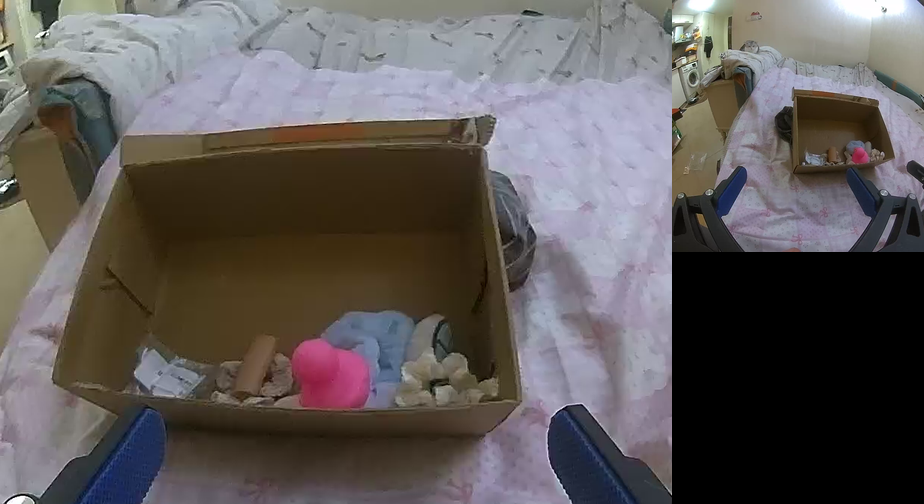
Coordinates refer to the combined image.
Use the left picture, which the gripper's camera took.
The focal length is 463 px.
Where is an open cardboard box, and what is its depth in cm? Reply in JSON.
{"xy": [289, 239], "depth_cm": 40.6}
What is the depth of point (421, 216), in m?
0.380
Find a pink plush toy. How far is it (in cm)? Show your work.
Pixel: (331, 375)
Opposite edges: (293, 374), (369, 374)
Size in the image = 369 - 293 = 76 px
True size ≈ 4.6 cm
Depth = focal length × true size / size in the image = 463 × 4.6 / 76 = 28.0 cm
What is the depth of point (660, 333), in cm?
32.6
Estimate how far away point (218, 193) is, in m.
0.361
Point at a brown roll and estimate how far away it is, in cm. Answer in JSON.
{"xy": [255, 359], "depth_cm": 33.5}
